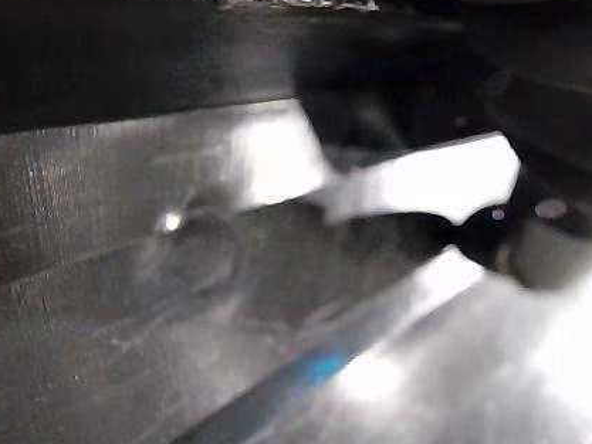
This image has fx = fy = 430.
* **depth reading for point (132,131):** 6.7 cm
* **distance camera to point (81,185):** 6.3 cm
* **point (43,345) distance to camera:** 6.2 cm
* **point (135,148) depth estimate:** 6.7 cm
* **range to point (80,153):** 6.3 cm
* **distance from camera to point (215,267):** 7.9 cm
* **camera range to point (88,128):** 6.3 cm
